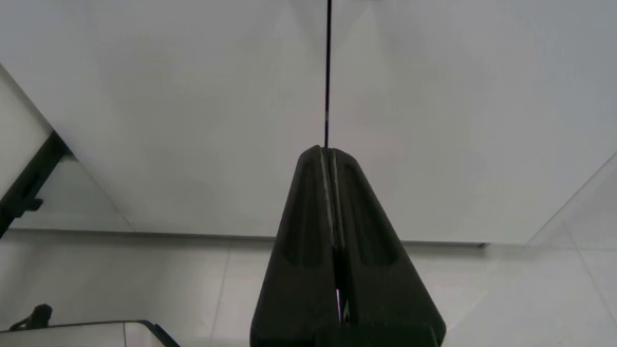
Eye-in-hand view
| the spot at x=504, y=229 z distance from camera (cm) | 62.3 |
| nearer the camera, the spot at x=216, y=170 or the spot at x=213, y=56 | spot at x=213, y=56 |
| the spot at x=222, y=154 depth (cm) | 51.4 |
